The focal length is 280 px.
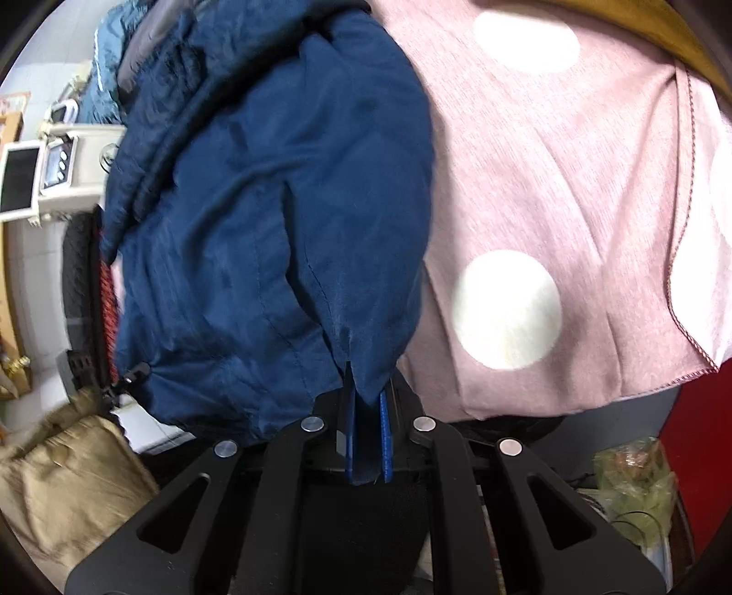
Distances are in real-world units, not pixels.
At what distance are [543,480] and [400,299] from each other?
0.09m

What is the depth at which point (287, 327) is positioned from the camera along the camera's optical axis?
0.16 metres

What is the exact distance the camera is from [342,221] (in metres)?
0.14

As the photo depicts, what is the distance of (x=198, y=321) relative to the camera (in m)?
0.20

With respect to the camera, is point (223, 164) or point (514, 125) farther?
point (223, 164)

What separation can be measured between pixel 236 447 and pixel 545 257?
17.3cm

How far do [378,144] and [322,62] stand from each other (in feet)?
0.28

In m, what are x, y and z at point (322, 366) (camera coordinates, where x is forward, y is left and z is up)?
(0.164, 0.026, -0.039)

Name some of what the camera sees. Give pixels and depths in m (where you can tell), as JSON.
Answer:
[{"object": "pink spread", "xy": [572, 183], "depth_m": 0.118}, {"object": "tan quilted garment", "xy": [60, 476]}]

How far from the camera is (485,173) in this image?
145mm

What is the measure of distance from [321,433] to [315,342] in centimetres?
9.0

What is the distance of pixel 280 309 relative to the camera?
16.1 cm

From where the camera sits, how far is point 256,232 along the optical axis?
168 mm

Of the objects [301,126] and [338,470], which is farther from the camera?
[301,126]

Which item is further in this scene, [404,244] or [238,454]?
[404,244]

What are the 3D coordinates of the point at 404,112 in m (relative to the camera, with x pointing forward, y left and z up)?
(0.130, -0.022, 0.105)

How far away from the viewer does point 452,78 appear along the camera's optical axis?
137 millimetres

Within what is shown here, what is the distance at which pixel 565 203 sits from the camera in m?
0.12
